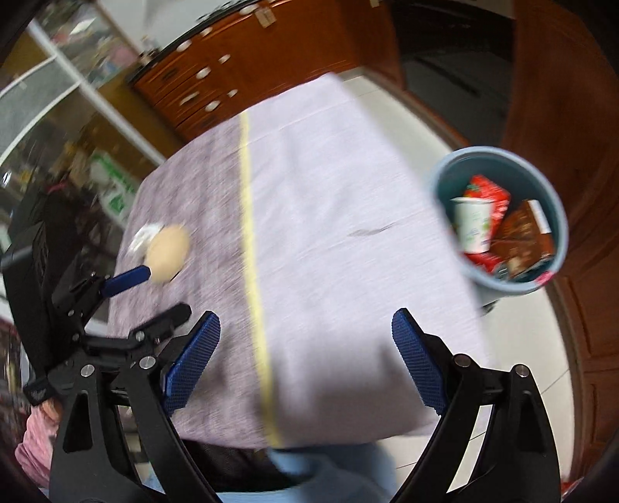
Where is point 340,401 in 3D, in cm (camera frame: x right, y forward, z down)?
(2.8, 17.3, 13.0)

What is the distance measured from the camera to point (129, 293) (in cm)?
34.7

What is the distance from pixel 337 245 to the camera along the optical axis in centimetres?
23.8

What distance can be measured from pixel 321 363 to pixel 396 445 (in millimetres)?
587

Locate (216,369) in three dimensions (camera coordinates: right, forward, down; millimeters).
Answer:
(-102, 226, 133)

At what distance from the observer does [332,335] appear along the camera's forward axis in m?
0.203

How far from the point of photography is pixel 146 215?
433mm

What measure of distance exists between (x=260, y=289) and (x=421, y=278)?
0.162 metres

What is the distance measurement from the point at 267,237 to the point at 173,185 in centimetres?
31.2

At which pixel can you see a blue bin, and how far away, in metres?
(507,286), 0.198 metres

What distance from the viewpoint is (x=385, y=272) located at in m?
0.209

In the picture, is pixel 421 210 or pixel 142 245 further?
pixel 142 245

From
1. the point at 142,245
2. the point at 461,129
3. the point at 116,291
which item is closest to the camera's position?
the point at 116,291

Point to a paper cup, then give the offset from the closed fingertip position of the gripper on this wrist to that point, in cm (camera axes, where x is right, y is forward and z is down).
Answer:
(472,224), offset (24.4, 16.2, -7.3)

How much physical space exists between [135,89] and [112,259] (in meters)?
1.254

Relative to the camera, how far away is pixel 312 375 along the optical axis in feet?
0.631

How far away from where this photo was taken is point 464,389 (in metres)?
0.054

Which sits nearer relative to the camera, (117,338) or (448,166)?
(117,338)

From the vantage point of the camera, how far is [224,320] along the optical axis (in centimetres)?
25.0
